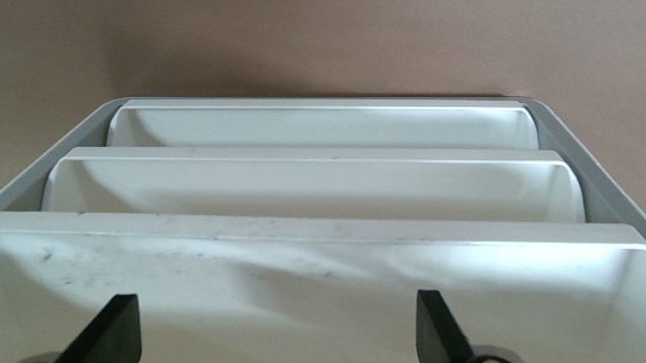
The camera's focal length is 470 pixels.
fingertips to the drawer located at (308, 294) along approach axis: 1.0 cm.
